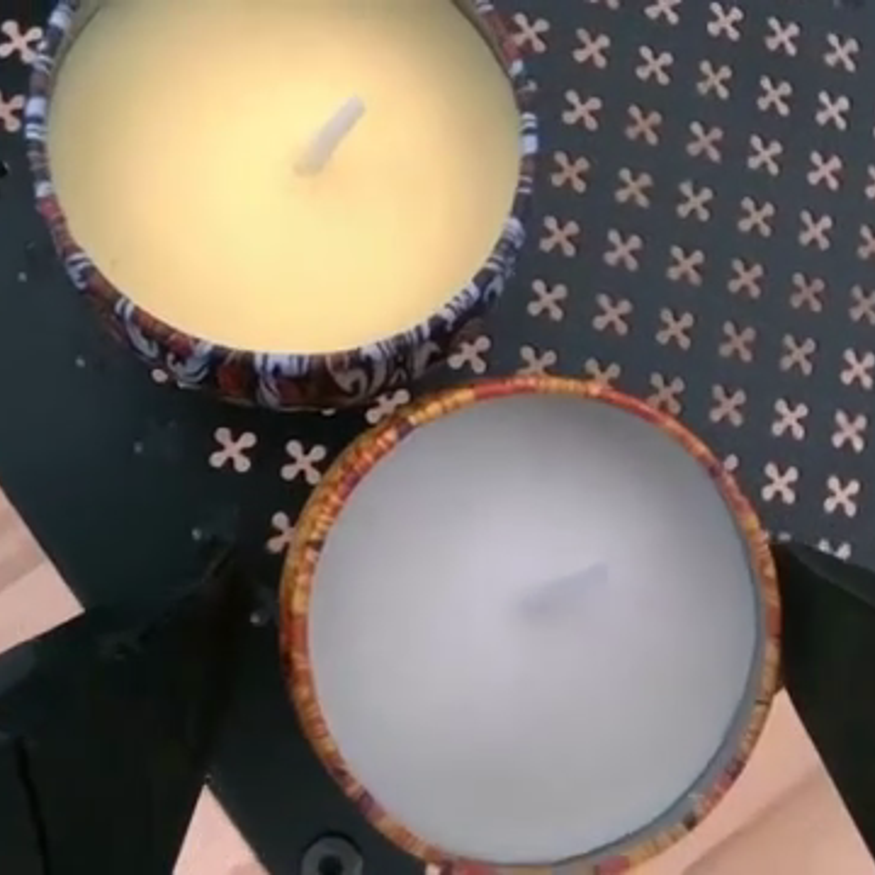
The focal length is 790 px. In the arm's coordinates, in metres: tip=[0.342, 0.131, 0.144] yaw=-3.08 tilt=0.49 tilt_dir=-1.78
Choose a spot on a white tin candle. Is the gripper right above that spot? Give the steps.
White tin candle: pixel (533, 618)
Where the gripper would land: (514, 581)
Offset right in the image ≈ -0.001 m
Offset up in the image ≈ -0.004 m
Image right, in the arm's axes = (cos(yaw), sin(yaw)) = (cos(-3.08), sin(-3.08)) = (-0.998, -0.062)
Image up, in the arm's axes = (-sin(yaw), cos(yaw)) = (0.062, -0.998)
Move = offset right × image right + offset up × image up = -0.001 × (-0.998, -0.062) + (-0.004) × (0.062, -0.998) = (0.001, 0.004) m
Target = tip + move = (0.342, 0.131) + (0.001, 0.004) = (0.343, 0.135) m
Distance to move = √(0.001² + 0.004²) = 0.004 m
Lined up (within 0.02 m)? 0.004 < 0.02, so yes
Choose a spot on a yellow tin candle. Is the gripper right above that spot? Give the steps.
Yellow tin candle: pixel (285, 156)
Where the gripper would land: (514, 581)
Offset right in the image ≈ -0.032 m
Offset up in the image ≈ 0.052 m
Image right, in the arm's axes = (cos(yaw), sin(yaw)) = (cos(-3.08), sin(-3.08)) = (-0.998, -0.062)
Image up, in the arm's axes = (-sin(yaw), cos(yaw)) = (0.062, -0.998)
Move = offset right × image right + offset up × image up = -0.032 × (-0.998, -0.062) + 0.052 × (0.062, -0.998) = (0.035, -0.050) m
Target = tip + move = (0.342, 0.131) + (0.035, -0.050) = (0.377, 0.081) m
Distance to move = √(0.035² + (-0.050)²) = 0.061 m
Lined up (within 0.02 m)? 0.061 ≥ 0.02, so no
